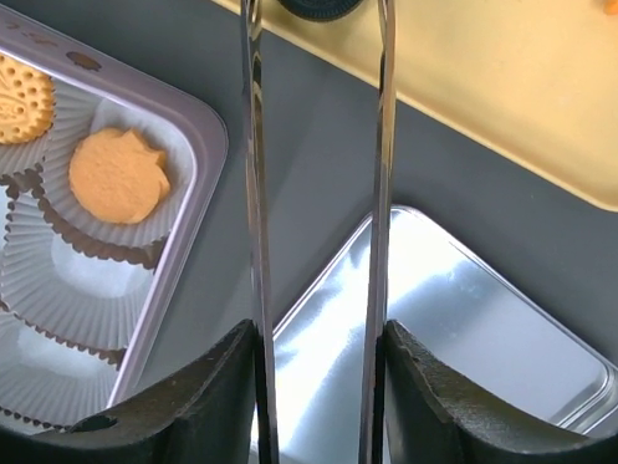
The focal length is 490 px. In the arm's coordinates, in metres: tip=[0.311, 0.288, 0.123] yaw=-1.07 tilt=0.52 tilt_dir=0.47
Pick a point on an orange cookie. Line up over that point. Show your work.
Orange cookie: pixel (117, 178)
Going straight down, the gripper lands at: (319, 230)
Error right in the picture ~ -0.089 m
Error up in the picture ~ 0.031 m
Picture right, in the arm's axes = (cos(yaw), sin(yaw)) = (cos(-1.07), sin(-1.07)) = (0.480, -0.877)
Picture up, in the arm's axes = (-sin(yaw), cos(yaw)) = (0.877, 0.480)
Move = error right * picture right + error up * picture up = -0.089 * (0.480, -0.877) + 0.031 * (0.877, 0.480) = (-0.016, 0.093) m
New position = tip + move = (0.311, 0.288) + (-0.016, 0.093) = (0.295, 0.381) m
Length of the move = sqrt((-0.016)**2 + 0.093**2) = 0.094 m
Lined up before moving (within 0.02 m)? 0.094 >= 0.02, so no
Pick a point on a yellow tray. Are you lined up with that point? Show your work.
Yellow tray: pixel (512, 56)
Going straight down, the gripper lands at: (319, 230)
Error right in the picture ~ 0.086 m
Error up in the picture ~ 0.084 m
Picture right, in the arm's axes = (cos(yaw), sin(yaw)) = (cos(-1.07), sin(-1.07)) = (0.480, -0.877)
Picture up, in the arm's axes = (-sin(yaw), cos(yaw)) = (0.877, 0.480)
Move = error right * picture right + error up * picture up = 0.086 * (0.480, -0.877) + 0.084 * (0.877, 0.480) = (0.115, -0.035) m
New position = tip + move = (0.311, 0.288) + (0.115, -0.035) = (0.426, 0.253) m
Length of the move = sqrt(0.115**2 + (-0.035)**2) = 0.120 m
Lined up (within 0.02 m)? 0.120 >= 0.02, so no
